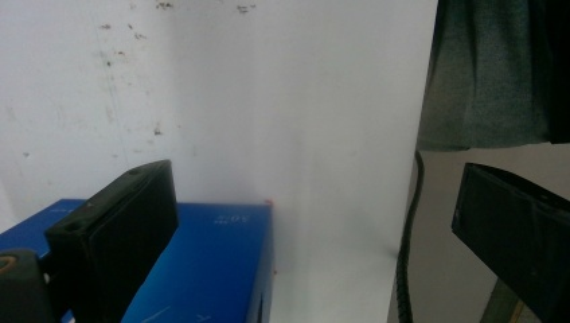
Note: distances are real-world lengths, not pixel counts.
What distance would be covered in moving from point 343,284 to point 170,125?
0.874ft

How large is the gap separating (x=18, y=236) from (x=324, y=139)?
297 millimetres

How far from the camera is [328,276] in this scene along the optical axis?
346mm

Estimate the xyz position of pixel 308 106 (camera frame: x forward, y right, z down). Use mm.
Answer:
(274, 22, -51)

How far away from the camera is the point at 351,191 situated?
11.96 inches

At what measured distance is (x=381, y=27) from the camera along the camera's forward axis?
0.25m

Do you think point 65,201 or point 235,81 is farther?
point 65,201

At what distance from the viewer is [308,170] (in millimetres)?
298

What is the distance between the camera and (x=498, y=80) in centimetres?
34.7

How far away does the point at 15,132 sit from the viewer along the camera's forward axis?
30.5cm

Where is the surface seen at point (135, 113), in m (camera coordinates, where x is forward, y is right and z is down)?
(0.288, -0.149, -0.048)

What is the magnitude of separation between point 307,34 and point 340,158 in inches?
4.69

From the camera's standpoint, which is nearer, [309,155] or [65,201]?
[309,155]

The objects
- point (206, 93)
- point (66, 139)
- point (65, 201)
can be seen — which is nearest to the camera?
point (206, 93)

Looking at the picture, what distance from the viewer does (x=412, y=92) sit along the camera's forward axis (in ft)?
0.86

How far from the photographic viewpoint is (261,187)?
30.9 cm

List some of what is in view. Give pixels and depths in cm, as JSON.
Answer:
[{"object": "glossy blue box", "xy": [209, 269], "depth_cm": 22.6}]

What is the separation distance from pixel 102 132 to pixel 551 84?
493 mm
